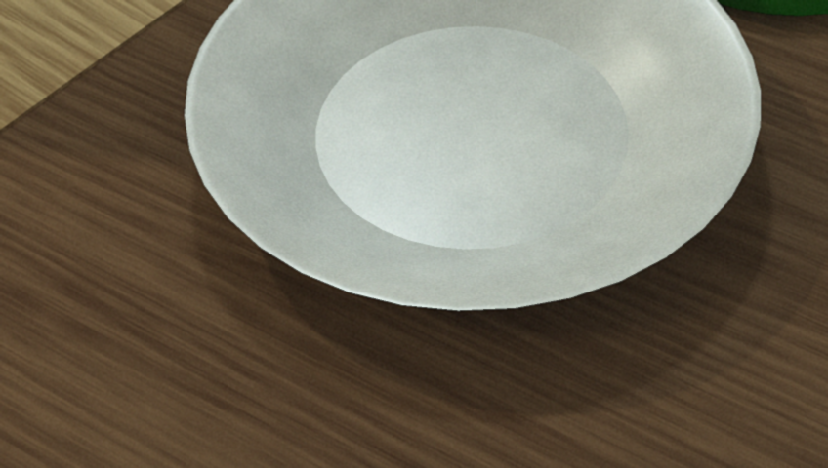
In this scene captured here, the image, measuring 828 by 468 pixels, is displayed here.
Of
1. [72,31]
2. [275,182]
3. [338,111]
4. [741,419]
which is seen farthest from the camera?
[72,31]

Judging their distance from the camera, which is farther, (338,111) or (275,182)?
(338,111)

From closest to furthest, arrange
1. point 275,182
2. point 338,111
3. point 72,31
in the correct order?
point 275,182, point 338,111, point 72,31

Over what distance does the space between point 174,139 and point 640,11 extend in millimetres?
146

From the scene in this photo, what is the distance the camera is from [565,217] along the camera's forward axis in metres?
0.43

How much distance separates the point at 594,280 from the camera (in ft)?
1.28

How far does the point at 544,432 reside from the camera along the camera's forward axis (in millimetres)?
387

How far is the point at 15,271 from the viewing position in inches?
16.86

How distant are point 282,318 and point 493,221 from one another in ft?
0.21

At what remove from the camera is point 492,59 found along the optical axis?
472 mm

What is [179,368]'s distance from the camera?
1.327ft

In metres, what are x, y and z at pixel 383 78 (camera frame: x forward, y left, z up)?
(0.468, 0.009, 0.047)

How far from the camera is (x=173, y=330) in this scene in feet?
1.35

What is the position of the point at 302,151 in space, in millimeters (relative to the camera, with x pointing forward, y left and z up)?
(446, 32, 24)

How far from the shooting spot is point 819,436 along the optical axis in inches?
15.10

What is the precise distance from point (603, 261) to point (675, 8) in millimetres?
102

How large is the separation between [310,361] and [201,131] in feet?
0.25

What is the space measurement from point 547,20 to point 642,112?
48 millimetres

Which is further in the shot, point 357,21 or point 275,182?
point 357,21

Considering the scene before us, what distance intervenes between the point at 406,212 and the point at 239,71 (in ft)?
0.22

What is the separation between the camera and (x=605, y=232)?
1.366ft

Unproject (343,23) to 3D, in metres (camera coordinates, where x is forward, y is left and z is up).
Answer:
(0.477, 0.022, 0.065)

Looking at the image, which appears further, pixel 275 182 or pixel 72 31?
pixel 72 31
